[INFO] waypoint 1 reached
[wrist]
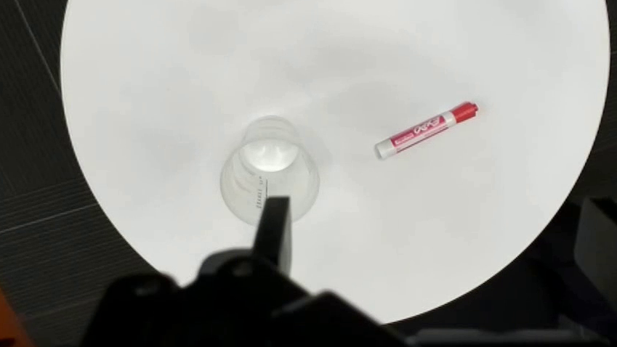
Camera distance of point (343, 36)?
Point (343, 36) sits about 553 mm away.
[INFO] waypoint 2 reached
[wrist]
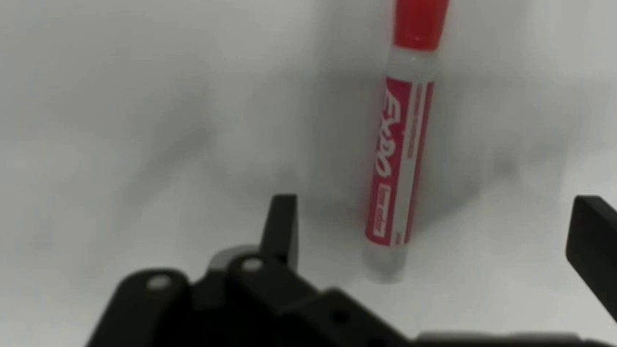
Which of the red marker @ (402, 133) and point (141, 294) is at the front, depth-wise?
The closer one is point (141, 294).
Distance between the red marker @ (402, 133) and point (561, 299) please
About 129 mm apart.
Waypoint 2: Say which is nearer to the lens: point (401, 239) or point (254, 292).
The closer one is point (254, 292).
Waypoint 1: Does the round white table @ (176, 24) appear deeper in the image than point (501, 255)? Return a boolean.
false
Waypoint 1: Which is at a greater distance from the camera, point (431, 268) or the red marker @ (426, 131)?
Point (431, 268), by depth.
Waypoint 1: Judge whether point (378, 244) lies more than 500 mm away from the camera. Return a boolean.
true
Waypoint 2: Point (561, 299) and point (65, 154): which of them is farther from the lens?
Point (561, 299), it's more distant.
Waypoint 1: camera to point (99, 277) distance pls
It's 1469 mm away.
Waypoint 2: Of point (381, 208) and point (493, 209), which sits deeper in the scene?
The more distant is point (493, 209).
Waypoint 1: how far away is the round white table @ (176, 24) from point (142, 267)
Looks like 1064 mm.
